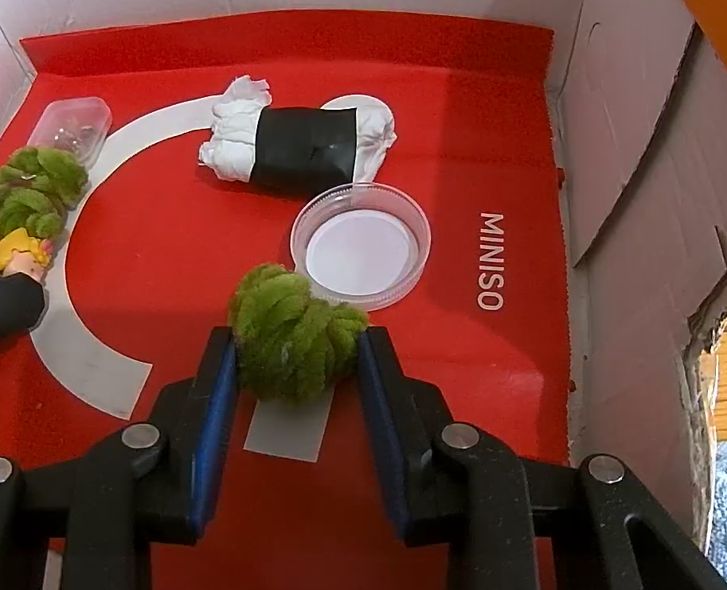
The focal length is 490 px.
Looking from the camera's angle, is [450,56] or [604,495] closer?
[604,495]

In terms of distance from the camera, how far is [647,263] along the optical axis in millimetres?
105

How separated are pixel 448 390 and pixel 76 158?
6.11 inches

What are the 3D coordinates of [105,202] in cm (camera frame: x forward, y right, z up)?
(16.7, -9.8, 3.3)

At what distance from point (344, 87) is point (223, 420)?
0.142 metres

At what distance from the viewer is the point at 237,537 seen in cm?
11.2

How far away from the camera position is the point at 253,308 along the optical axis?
0.119 metres

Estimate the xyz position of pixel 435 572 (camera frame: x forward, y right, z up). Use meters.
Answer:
(0.105, 0.019, -0.067)

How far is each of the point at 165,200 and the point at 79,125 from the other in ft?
0.182

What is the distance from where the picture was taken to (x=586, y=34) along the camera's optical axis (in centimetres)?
14.2

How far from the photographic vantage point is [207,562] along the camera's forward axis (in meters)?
0.108

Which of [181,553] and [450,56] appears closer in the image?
[181,553]

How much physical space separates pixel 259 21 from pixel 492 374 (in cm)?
15.8

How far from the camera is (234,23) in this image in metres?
0.175

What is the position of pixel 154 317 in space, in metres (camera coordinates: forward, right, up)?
(0.144, -0.064, -0.008)

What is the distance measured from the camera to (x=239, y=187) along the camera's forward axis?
0.548ft

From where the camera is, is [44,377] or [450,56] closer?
[44,377]

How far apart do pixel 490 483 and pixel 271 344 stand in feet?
0.209

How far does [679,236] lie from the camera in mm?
90

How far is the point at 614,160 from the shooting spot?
0.406ft

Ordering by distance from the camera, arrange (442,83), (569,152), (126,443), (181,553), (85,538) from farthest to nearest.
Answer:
(442,83)
(569,152)
(181,553)
(126,443)
(85,538)

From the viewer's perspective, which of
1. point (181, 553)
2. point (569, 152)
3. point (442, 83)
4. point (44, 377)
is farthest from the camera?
point (442, 83)

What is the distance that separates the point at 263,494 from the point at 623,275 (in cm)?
10.8
